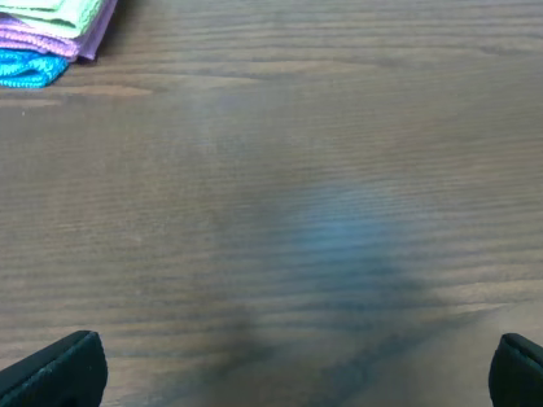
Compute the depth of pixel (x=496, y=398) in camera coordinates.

about 3.6 in

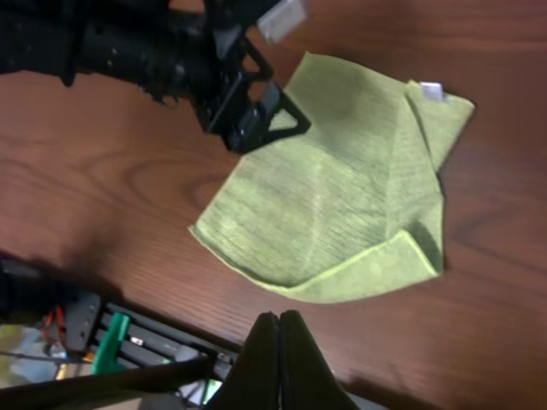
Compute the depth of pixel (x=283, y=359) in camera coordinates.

about 2.8 in

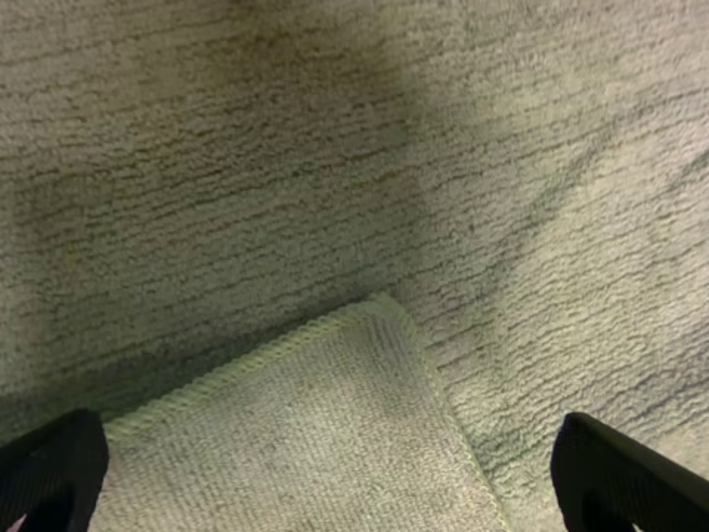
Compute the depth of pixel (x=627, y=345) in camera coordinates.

about 6.7 in

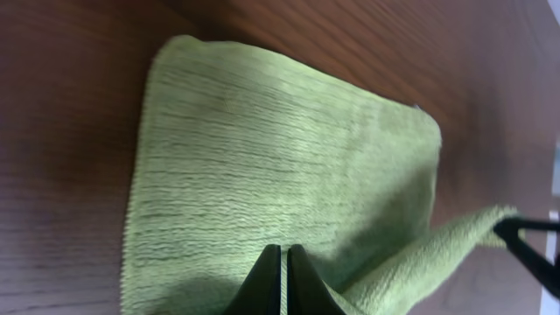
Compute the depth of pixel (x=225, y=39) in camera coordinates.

about 6.4 in

